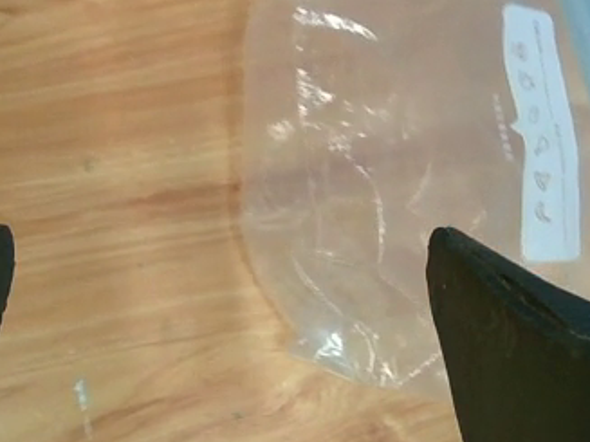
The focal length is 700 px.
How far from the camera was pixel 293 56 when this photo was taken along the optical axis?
357 millimetres

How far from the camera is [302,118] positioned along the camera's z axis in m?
0.355

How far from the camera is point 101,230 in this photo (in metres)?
0.328

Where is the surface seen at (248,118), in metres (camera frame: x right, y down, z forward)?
(-0.024, -0.052, 0.349)

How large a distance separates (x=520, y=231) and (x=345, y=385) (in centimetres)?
12.1

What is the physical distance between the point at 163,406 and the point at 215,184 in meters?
0.105

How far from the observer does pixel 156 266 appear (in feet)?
1.086

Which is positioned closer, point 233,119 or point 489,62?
point 233,119

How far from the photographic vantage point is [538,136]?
0.381m

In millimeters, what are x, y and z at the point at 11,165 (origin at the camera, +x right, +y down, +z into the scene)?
(-134, -26, 322)

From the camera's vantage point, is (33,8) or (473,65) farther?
(473,65)

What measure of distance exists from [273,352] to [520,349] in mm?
240

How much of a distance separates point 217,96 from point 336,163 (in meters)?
0.069

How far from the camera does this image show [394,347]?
351 mm

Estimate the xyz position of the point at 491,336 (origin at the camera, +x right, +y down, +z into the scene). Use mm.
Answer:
(32, 18, 118)

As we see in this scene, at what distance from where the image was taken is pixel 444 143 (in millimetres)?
369

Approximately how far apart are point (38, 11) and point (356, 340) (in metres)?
0.224

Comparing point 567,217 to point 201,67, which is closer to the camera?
point 201,67

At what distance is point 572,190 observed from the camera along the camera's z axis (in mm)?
382

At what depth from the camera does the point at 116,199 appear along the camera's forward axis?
1.084 ft

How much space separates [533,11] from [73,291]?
0.286 metres
